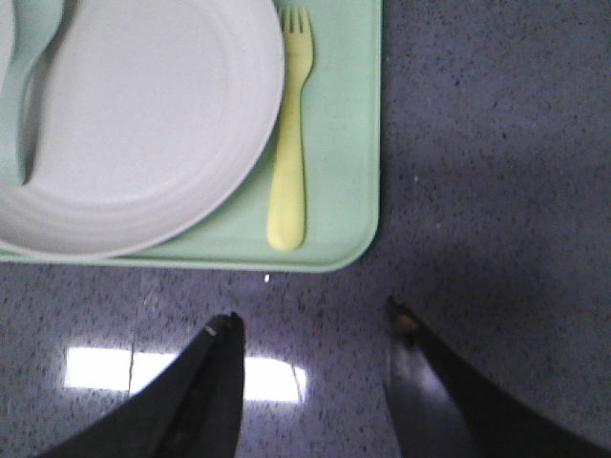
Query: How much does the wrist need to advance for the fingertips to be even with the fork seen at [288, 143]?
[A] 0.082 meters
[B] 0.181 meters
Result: [B]
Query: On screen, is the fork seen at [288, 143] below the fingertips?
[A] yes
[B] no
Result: [B]
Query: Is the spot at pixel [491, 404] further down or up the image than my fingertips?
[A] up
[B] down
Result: [B]
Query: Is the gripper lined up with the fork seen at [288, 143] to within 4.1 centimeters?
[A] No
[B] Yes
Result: [B]
